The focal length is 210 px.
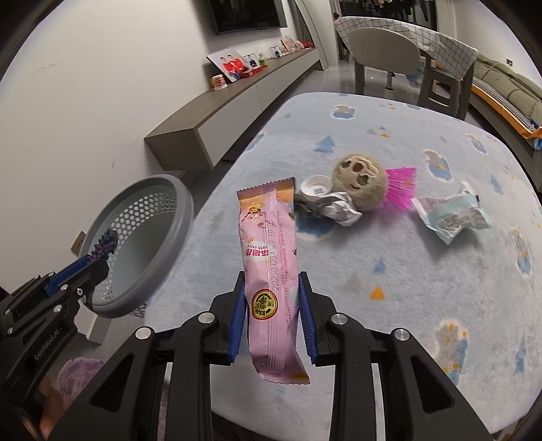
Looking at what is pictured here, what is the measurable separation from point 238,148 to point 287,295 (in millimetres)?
1201

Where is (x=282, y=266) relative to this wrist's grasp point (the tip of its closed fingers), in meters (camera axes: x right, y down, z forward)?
(0.004, -0.018, -0.019)

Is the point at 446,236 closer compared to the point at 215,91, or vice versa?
the point at 446,236

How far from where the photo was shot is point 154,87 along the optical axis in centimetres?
67.4

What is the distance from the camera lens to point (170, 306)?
20.4 centimetres

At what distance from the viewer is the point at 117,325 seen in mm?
655

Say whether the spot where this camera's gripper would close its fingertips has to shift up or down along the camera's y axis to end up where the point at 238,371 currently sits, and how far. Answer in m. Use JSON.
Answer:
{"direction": "down", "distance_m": 0.089}

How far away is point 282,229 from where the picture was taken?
12.6cm

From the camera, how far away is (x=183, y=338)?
0.208ft

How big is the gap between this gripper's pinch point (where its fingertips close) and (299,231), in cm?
11.4

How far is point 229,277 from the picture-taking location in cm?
21.4

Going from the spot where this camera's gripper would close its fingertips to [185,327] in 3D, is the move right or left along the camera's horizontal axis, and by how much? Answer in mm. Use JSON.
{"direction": "left", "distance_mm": 34}

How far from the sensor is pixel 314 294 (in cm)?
9.6

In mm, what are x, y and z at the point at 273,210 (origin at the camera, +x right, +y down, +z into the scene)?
(1, -13, 131)

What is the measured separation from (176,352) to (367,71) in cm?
350.9

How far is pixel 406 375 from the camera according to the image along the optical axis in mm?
43

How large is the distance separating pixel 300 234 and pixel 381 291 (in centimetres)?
10.6

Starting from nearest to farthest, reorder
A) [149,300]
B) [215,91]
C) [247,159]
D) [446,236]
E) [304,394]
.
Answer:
[304,394], [446,236], [149,300], [247,159], [215,91]

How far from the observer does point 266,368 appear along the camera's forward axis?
0.282 feet

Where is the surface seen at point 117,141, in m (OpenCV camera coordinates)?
(-0.622, -0.362, 0.608)

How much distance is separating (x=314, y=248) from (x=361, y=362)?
0.546 feet

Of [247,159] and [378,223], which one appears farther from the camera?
[247,159]

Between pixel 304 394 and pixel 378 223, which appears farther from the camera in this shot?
pixel 378 223

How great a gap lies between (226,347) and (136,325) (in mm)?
857

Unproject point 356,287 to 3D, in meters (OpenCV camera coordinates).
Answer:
(0.081, 0.053, 0.183)

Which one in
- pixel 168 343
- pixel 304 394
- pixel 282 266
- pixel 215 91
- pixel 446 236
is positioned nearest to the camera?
pixel 168 343

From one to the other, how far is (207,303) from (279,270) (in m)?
0.129
